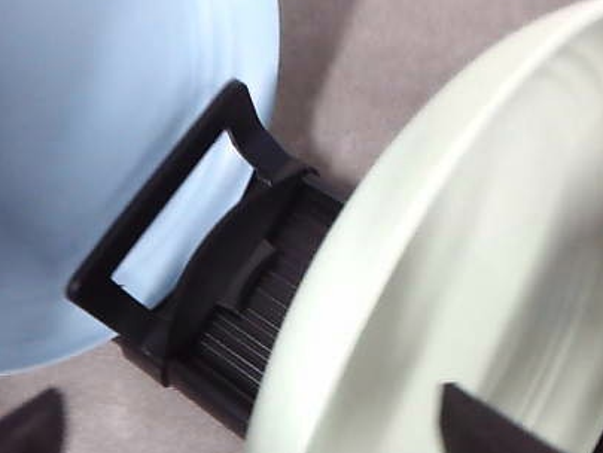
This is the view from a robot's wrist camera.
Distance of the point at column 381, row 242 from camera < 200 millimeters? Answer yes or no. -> Yes
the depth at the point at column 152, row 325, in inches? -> About 10.9 inches
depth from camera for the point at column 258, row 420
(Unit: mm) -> About 116 millimeters
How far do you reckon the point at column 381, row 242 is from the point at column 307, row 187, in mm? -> About 201 millimeters
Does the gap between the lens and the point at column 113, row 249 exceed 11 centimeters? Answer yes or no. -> Yes
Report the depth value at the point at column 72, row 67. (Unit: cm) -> About 24.5 centimeters
